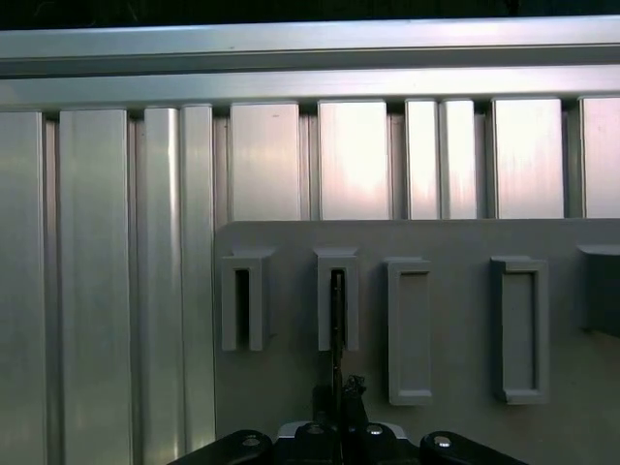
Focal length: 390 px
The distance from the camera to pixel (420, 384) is 6.2 inches.
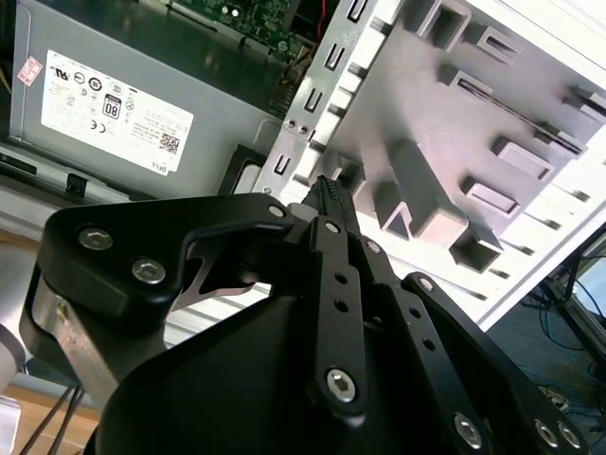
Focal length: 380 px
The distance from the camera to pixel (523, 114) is 13.4 inches.
